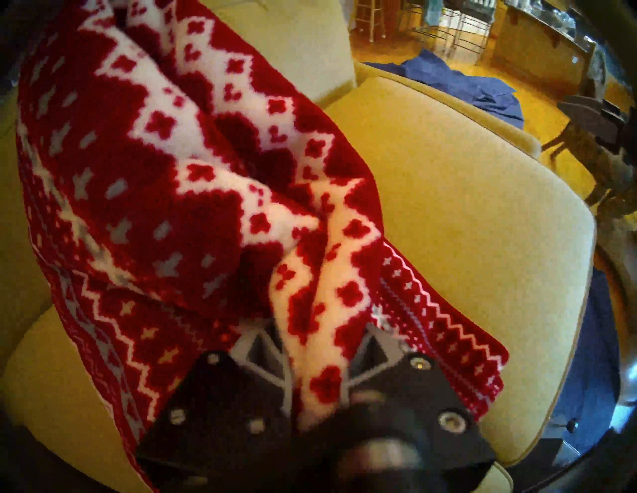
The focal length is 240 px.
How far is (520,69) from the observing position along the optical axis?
243.8 centimetres

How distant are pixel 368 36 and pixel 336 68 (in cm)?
301.7

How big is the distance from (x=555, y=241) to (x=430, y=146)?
0.887 feet

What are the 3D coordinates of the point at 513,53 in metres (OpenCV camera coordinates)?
(2.551, -2.508, 2.364)

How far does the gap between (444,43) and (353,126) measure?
3693 millimetres

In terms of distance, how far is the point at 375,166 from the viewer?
1.312ft

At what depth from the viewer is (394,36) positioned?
2.62m

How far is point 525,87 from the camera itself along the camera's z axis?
2.23 m

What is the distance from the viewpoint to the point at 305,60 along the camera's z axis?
1.685 feet

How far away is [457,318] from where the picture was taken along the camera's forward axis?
0.820ft

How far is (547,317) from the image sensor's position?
0.27 metres

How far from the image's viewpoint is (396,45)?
2519 mm

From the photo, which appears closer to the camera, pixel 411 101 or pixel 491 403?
pixel 491 403

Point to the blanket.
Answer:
(317, 344)

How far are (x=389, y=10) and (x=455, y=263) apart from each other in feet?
11.83

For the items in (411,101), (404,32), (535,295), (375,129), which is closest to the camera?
(535,295)

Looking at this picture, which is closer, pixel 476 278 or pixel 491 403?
pixel 491 403

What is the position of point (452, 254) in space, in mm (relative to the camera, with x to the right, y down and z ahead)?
(184, 12, 317)
